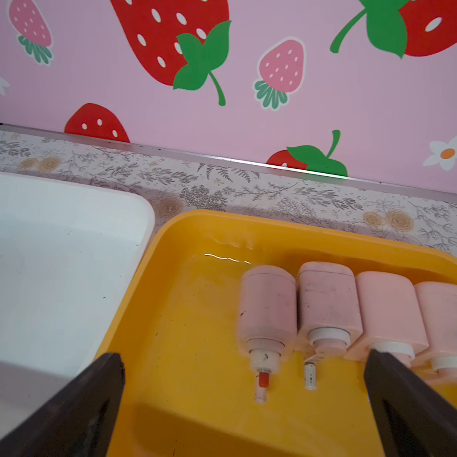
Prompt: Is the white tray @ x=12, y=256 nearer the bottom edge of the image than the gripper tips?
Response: No.

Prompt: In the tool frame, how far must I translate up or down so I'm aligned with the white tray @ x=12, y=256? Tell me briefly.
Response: You'd move 11.0 cm down.

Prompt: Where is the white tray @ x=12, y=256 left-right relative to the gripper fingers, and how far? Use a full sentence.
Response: I need to move sideways to line up with the white tray, and the move is 32.6 cm to the left.

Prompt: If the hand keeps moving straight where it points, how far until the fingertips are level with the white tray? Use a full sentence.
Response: The approach-axis offset between the TCP and the white tray is 23.8 cm.

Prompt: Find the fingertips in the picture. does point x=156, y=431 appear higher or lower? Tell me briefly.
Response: Point x=156, y=431 is lower in the picture.

